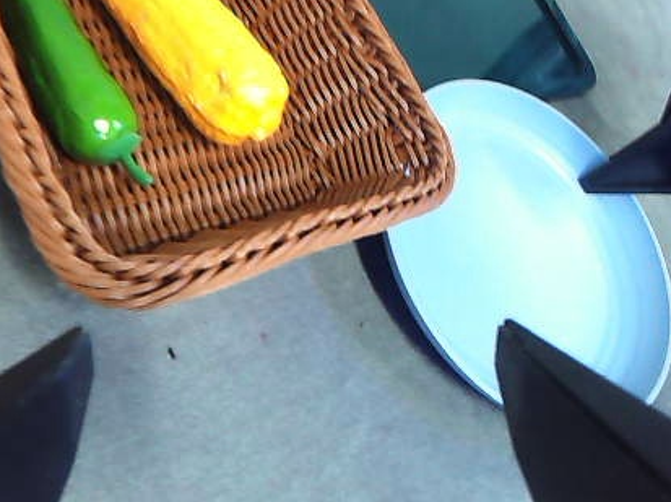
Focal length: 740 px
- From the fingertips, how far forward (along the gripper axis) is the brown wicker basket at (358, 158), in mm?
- 237 mm
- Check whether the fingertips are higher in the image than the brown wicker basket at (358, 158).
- No
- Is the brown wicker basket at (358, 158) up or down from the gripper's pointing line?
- Down
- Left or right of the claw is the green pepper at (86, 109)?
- Left
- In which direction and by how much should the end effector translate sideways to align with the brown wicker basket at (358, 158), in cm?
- Right by 2.9 cm
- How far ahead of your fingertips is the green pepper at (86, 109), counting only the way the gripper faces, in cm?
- 17.6 cm
